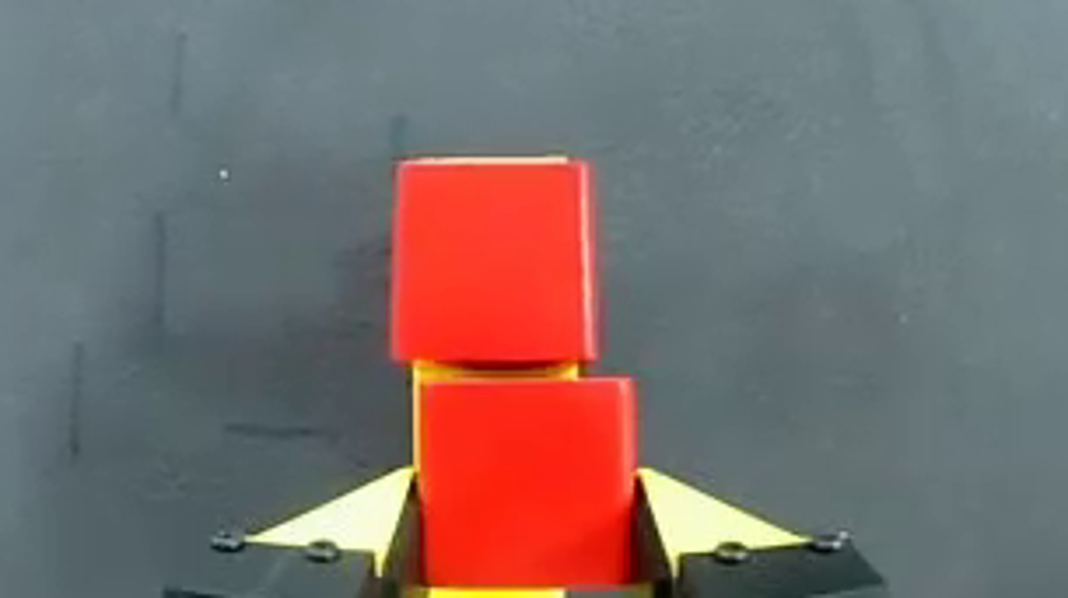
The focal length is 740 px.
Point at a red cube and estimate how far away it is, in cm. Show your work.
Pixel: (495, 288)
Edges: (495, 162), (495, 365)
Size in pixels = 365 - 162 = 203 px
Physical size ≈ 3.0 cm
Depth = focal length * physical size / size in pixels = 740 * 3.0 / 203 = 10.9 cm
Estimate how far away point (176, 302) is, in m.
0.224
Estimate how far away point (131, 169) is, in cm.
23.7
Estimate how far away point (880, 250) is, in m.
0.233
